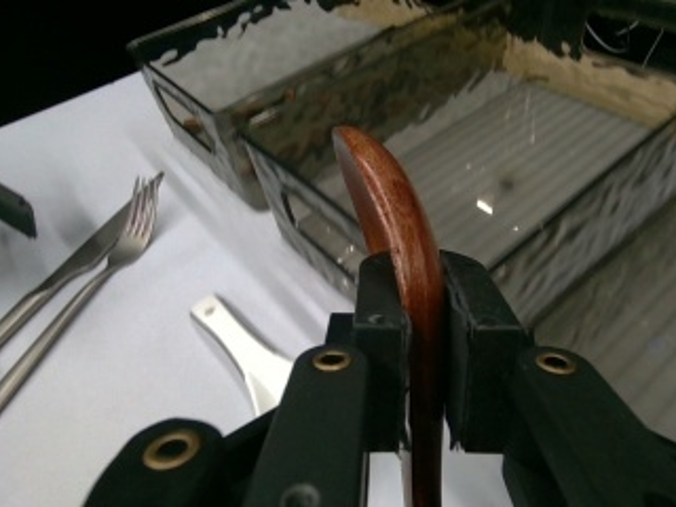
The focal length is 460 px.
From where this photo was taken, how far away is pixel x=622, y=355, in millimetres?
198 mm

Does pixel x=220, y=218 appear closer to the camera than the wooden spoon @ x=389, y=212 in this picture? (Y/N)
N

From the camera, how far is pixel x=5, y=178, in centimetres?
40.4 cm

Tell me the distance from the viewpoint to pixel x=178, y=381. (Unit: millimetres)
238 mm

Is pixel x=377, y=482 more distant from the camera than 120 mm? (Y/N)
Y

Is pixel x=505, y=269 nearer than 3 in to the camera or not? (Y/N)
N

